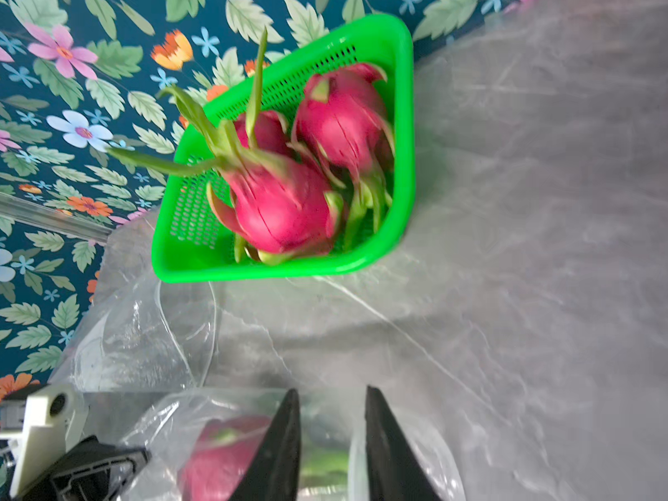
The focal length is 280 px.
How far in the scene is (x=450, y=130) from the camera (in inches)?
12.89

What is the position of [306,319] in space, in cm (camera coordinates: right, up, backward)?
(-3.4, -8.0, -35.3)

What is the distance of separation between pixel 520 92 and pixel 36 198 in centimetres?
92.6

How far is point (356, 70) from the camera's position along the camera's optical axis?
0.304m

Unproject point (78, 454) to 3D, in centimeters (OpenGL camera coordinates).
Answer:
(-26.7, -19.8, -28.8)

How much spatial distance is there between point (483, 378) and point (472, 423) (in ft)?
0.116

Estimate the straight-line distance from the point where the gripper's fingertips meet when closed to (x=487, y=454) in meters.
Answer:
0.215

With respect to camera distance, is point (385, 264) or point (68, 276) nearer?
point (385, 264)

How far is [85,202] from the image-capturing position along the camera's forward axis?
2.083 feet

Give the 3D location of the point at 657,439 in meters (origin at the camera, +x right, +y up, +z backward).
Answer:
(0.213, -0.116, -0.195)

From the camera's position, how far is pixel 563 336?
231 millimetres

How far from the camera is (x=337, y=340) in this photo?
12.77 inches

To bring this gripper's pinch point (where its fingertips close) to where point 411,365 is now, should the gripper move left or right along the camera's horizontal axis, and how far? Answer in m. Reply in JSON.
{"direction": "right", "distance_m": 0.078}

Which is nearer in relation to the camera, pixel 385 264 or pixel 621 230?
pixel 621 230

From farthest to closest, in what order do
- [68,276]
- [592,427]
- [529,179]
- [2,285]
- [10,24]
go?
1. [68,276]
2. [2,285]
3. [10,24]
4. [529,179]
5. [592,427]

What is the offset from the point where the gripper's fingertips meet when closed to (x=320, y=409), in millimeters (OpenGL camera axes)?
(-13, -115, -216)

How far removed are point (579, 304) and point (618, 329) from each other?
2.6cm

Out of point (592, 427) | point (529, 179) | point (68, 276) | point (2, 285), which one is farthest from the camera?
point (68, 276)

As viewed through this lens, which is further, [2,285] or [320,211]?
[2,285]

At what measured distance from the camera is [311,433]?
12.22 inches

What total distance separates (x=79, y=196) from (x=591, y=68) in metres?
0.893

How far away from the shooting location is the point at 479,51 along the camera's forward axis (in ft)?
1.108

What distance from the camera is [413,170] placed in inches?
9.04

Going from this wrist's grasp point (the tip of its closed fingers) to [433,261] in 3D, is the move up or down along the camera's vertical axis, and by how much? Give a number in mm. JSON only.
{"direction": "up", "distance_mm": 38}

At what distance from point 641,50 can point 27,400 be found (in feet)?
2.124

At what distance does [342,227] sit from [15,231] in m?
0.804

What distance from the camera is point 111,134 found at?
47.2cm
